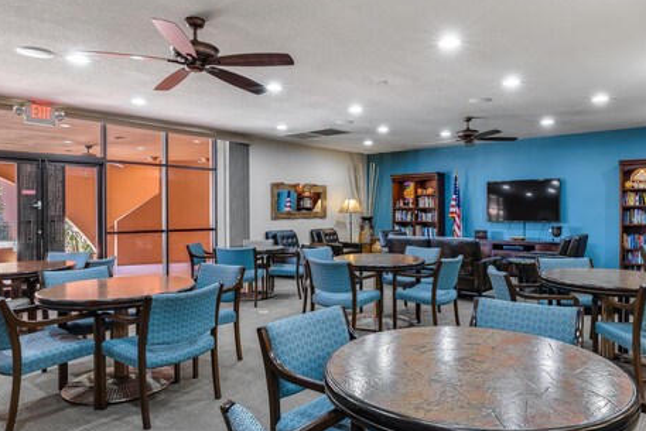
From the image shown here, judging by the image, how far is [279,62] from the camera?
11.4 ft

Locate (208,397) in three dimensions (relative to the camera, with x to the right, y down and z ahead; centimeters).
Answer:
(-80, 129, 329)

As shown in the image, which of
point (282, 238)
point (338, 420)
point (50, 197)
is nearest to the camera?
point (338, 420)

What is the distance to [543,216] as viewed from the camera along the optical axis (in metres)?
8.42

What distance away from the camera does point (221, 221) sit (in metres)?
8.55

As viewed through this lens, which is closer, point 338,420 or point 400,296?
point 338,420

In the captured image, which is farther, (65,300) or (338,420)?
(65,300)

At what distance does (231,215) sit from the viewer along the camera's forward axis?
8.51 meters

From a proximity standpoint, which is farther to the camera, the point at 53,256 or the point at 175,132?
the point at 175,132

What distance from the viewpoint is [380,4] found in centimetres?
322

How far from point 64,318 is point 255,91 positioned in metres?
2.39

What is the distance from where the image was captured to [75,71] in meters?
4.87

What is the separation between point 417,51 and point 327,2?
1256 mm

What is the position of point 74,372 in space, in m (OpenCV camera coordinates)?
(-2.03, 1.29, 3.91)

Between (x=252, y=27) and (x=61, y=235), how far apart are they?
482 cm

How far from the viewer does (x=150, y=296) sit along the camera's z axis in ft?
9.31

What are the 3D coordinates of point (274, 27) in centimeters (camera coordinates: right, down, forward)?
(-37, -149, 366)

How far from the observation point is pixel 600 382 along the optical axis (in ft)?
4.68

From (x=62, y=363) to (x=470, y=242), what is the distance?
479cm

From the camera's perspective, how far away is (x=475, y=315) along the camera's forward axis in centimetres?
242

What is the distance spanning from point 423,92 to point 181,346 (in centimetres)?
407

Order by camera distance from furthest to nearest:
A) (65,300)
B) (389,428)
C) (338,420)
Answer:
(65,300), (338,420), (389,428)

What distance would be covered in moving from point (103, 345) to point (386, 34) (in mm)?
3133
